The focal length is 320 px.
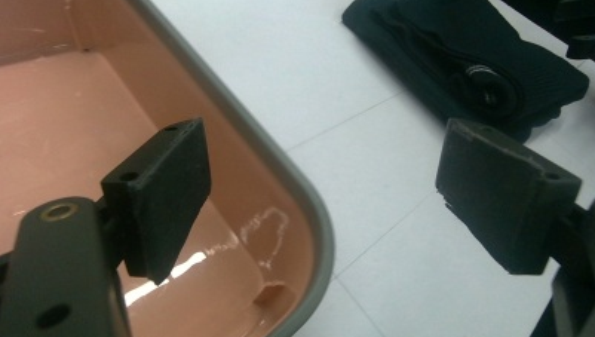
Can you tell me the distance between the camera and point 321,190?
0.23m

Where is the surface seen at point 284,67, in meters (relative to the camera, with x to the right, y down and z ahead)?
(-0.012, -0.093, 0.297)

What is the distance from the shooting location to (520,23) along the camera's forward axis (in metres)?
0.50

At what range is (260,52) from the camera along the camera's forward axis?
11.84 inches

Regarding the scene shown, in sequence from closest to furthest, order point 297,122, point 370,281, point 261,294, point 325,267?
point 325,267
point 261,294
point 370,281
point 297,122

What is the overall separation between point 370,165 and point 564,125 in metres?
0.27

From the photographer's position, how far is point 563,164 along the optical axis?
317mm

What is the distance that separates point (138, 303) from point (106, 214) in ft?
0.39

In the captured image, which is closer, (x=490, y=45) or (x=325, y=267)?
(x=325, y=267)

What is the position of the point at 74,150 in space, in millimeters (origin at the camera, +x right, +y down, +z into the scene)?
(-141, -11, 205)

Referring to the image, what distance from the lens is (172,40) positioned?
6.18 inches

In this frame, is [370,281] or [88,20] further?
[88,20]

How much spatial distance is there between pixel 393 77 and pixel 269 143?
242 millimetres

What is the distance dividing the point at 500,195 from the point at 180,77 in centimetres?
15.1

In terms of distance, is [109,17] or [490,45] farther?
[490,45]

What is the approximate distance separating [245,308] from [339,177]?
0.11 m

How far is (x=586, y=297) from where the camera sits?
6.0 cm

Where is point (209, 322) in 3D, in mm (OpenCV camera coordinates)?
(-47, 82, 172)

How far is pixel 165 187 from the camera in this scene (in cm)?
8.2

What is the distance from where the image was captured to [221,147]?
0.544 ft

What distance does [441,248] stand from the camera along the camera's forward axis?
22.9 centimetres

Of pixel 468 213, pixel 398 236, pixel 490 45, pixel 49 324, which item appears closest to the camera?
pixel 49 324

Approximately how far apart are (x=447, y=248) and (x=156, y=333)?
0.19 m
